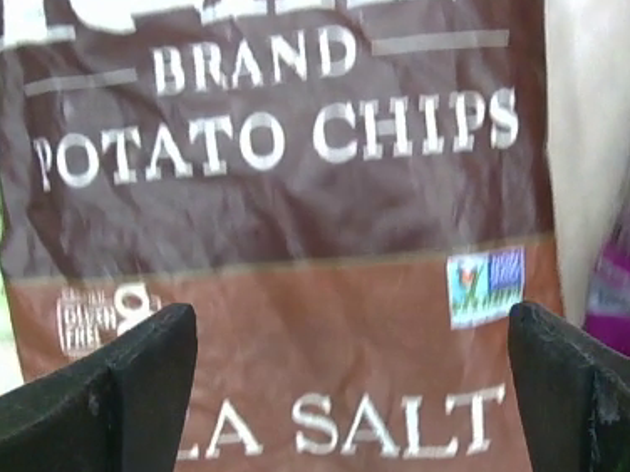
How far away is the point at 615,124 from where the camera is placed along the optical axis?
204mm

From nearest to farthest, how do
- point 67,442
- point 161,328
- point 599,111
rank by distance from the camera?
point 67,442
point 161,328
point 599,111

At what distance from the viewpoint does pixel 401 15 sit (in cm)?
16.9

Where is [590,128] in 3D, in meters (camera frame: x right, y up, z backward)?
(0.088, 0.035, -0.205)

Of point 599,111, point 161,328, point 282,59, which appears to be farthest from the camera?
point 599,111

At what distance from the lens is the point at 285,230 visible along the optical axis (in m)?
0.178

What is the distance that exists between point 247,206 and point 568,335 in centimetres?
9.3

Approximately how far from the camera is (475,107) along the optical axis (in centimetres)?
17.1

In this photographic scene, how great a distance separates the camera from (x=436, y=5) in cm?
16.9

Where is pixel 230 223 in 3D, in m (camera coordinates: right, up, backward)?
(-0.023, 0.003, -0.180)

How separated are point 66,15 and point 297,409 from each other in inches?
4.97

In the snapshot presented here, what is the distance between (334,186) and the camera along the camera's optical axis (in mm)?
175

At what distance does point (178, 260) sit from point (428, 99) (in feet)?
0.264

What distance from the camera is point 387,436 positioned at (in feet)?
0.612

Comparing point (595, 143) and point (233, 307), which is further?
point (595, 143)

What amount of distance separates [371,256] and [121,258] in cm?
7.0

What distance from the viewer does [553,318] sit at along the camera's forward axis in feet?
0.415

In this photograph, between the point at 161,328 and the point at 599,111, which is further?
the point at 599,111

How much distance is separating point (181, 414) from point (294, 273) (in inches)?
2.13

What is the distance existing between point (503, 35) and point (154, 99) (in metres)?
0.094

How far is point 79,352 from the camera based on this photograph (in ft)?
0.638

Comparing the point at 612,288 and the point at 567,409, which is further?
the point at 612,288

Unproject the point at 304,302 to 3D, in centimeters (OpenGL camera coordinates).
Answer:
(-0.3, -1.8, -18.2)
